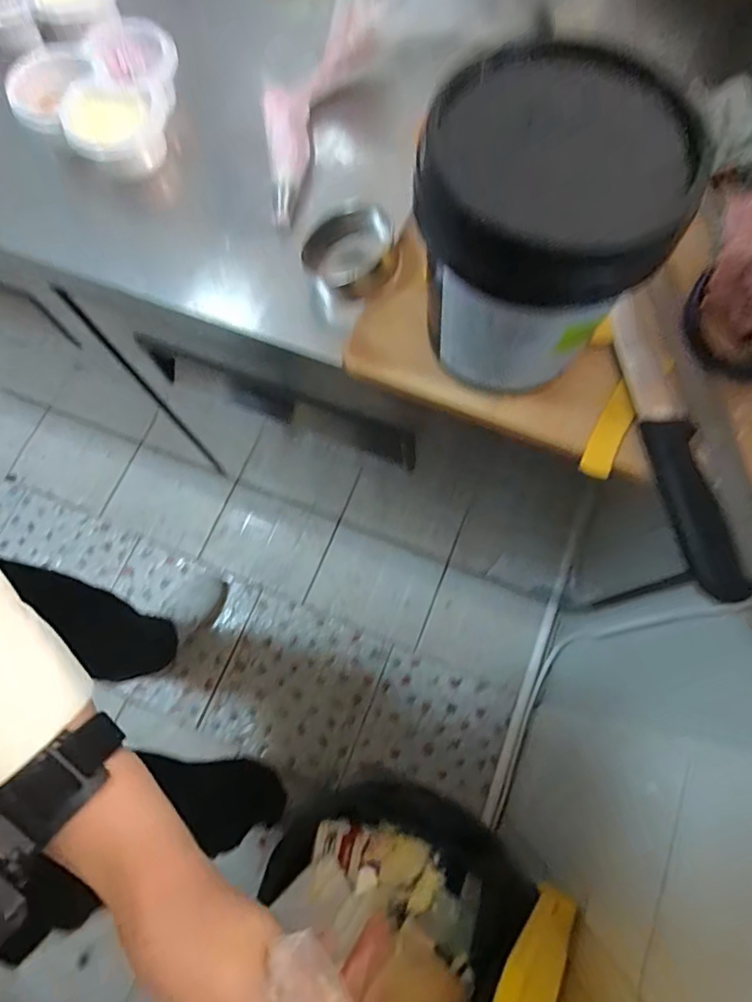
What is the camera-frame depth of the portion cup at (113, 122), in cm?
47.5
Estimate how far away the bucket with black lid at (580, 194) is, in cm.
31.8
